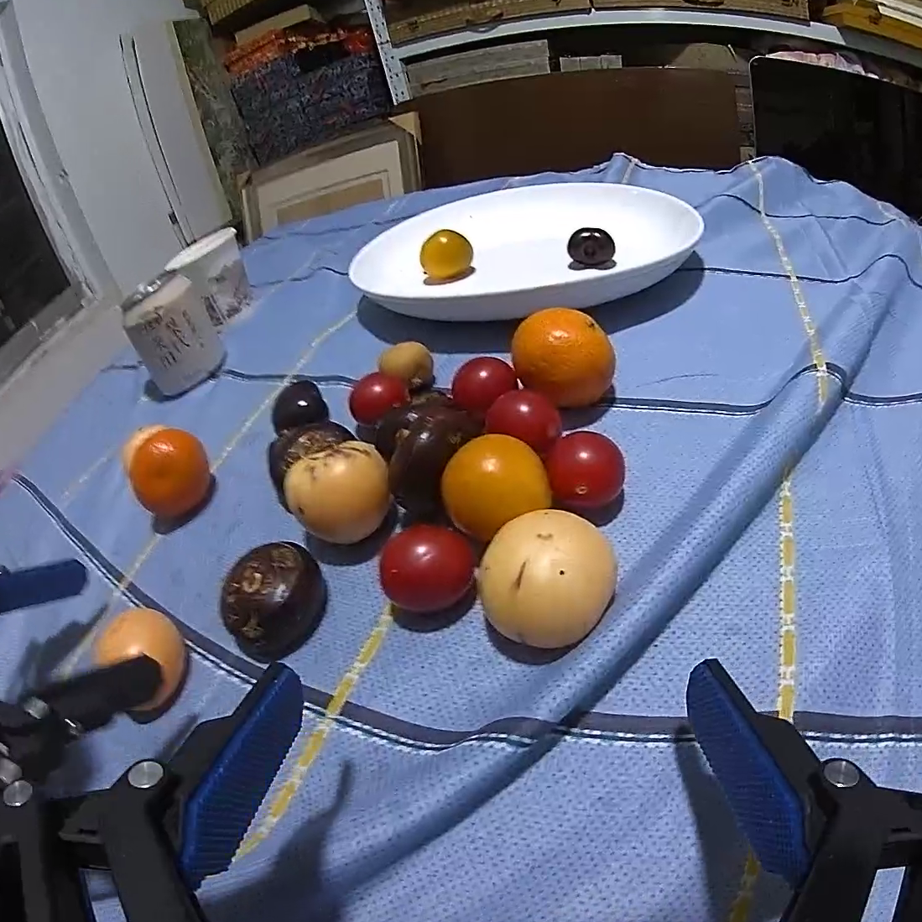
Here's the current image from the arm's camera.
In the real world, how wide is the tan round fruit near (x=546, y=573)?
3.9 cm
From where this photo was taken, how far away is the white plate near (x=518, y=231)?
39.4 cm
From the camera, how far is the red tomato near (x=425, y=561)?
16.2 cm
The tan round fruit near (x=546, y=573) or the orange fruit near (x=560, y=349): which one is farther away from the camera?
the orange fruit
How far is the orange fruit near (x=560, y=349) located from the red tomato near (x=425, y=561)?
10.7 cm
